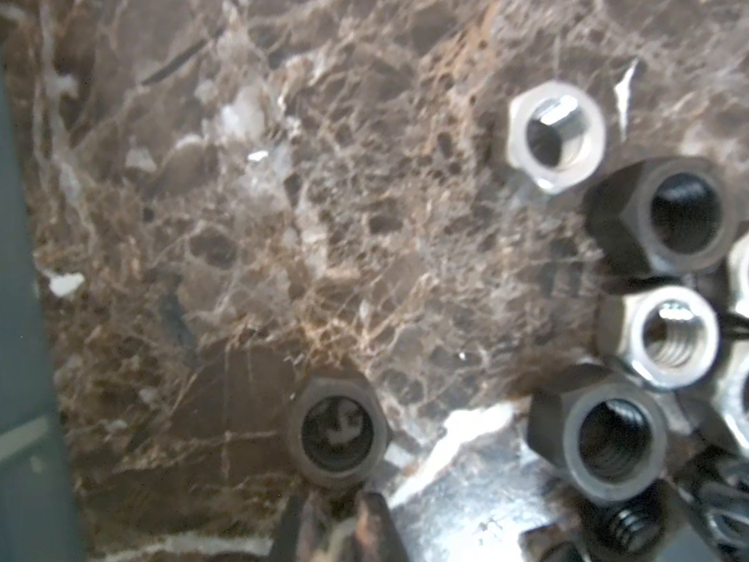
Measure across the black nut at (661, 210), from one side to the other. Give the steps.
Physical span: about 2.3 cm
Opposite edges: (660, 158), (663, 275)
Apparent span = sqrt((663 - 660)^2 + (275 - 158)^2) = 117 px
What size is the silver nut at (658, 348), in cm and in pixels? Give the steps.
Physical span: about 2.1 cm
Opposite edges: (658, 287), (658, 388)
Apparent span = 388 - 287 = 101 px
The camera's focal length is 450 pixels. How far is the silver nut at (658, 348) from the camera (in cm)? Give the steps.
Depth = focal length * physical span / apparent span = 450 * 2.1 / 101 = 9.4 cm
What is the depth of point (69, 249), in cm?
9.8
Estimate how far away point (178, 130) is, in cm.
10.1
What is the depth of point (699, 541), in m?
0.086
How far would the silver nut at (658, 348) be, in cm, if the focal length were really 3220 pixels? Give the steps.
Depth = focal length * physical span / apparent span = 3220 * 2.1 / 101 = 67.0 cm
